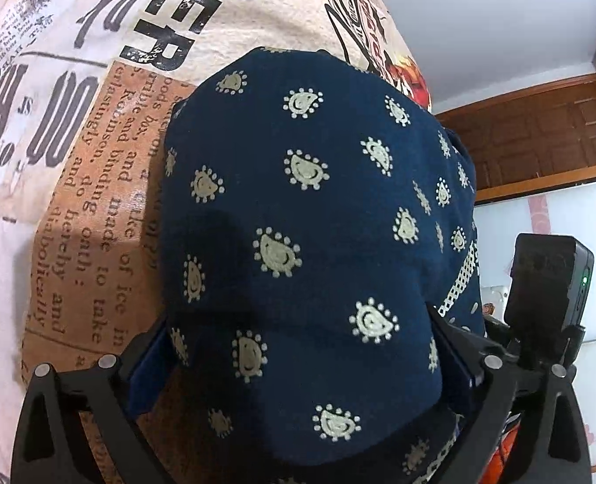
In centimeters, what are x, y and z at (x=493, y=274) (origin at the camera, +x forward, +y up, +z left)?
(100.2, -16.5, -90.5)

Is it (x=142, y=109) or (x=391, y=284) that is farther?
(x=142, y=109)

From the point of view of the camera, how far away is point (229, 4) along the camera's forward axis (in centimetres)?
11.9

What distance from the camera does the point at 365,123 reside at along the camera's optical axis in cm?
7.5

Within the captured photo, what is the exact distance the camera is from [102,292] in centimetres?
9.6

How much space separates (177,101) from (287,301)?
0.13 metres

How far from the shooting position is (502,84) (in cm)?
138.4

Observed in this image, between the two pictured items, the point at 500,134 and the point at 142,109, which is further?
the point at 500,134

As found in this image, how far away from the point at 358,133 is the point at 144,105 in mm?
117

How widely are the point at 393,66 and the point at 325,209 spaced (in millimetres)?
367

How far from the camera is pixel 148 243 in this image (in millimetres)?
114

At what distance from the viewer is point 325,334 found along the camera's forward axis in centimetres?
6.2

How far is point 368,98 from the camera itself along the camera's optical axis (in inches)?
3.06

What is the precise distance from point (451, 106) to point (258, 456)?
2.42m

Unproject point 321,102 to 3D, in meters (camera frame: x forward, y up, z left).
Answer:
(0.072, 0.041, -0.007)

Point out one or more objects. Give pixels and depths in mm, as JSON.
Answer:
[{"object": "newspaper-print bedspread", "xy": [80, 130], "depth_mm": 97}]

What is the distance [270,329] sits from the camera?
0.207ft

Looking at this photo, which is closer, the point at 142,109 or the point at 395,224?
the point at 395,224
